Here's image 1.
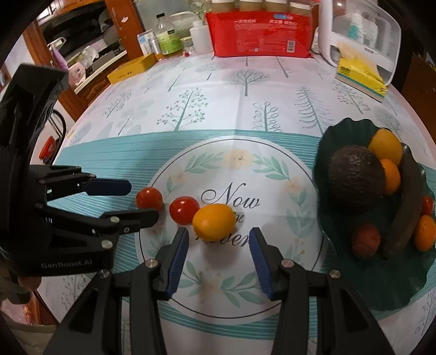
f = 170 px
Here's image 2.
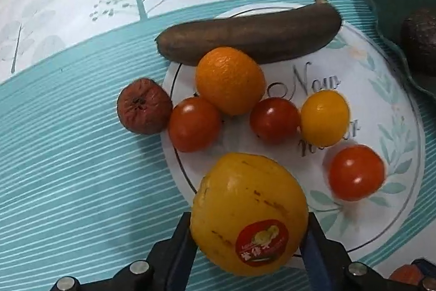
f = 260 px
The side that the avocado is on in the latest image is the right.
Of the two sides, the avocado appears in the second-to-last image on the right.
